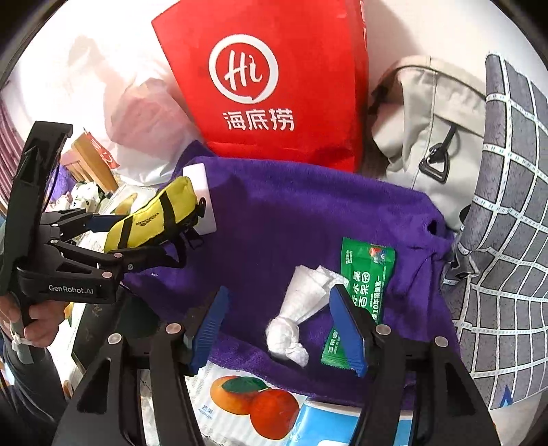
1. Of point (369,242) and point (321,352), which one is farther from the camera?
Comparing point (321,352) with point (369,242), the object at greater depth is point (369,242).
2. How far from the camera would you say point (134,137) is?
The scene depth at point (134,137) is 23.8 centimetres.
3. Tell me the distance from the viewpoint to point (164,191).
Seen from the camera, point (164,191) lies at a depth of 18.3 centimetres.
